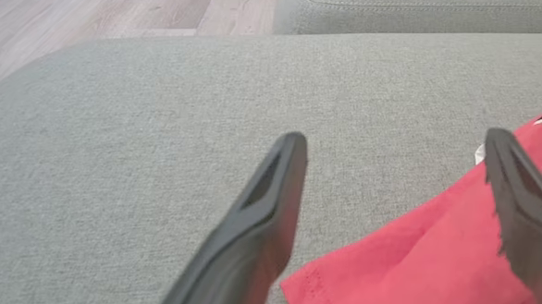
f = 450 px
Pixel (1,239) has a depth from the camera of 27.3cm.
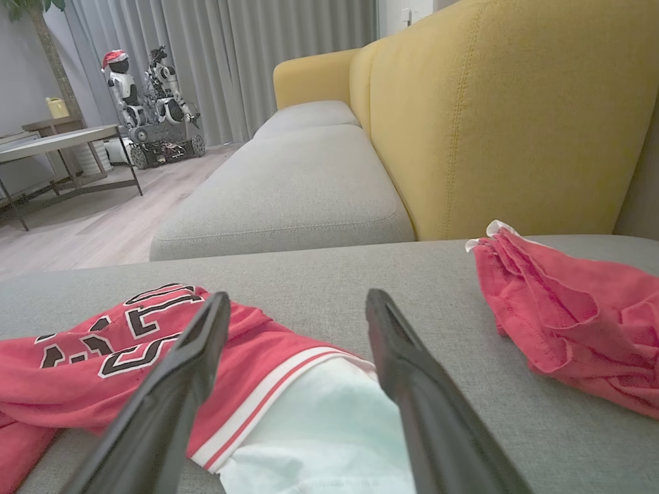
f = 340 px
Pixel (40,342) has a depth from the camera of 25.1cm.
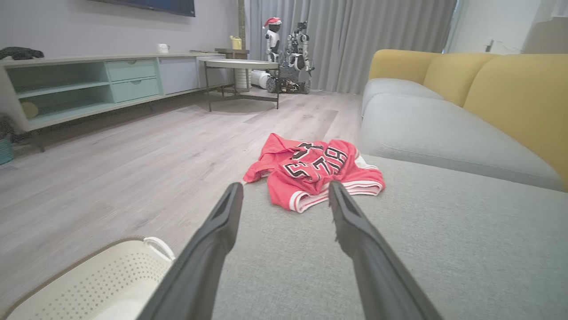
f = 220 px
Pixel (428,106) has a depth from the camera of 113.2cm.
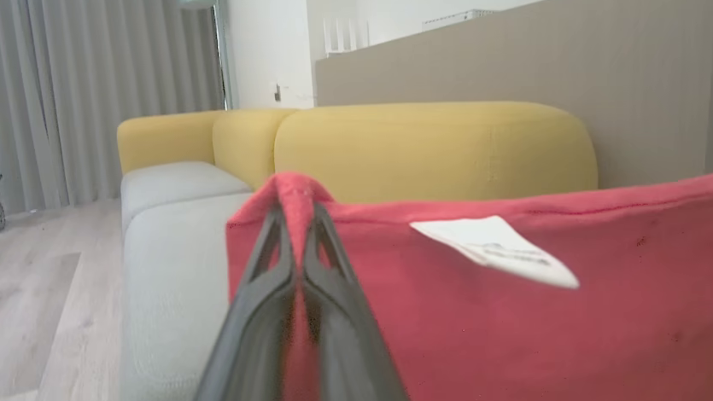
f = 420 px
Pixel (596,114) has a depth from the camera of 90.1cm.
